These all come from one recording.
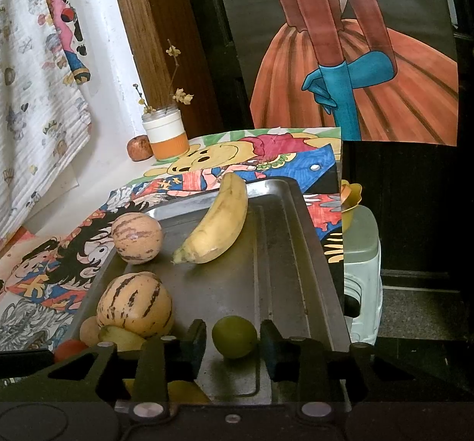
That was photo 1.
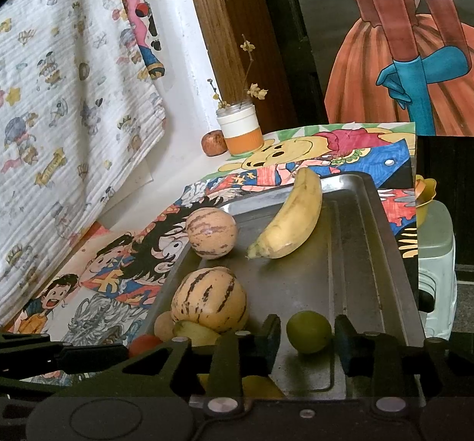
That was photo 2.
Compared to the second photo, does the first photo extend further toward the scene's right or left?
right
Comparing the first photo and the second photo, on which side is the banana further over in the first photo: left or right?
left
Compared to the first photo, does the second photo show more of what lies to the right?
no
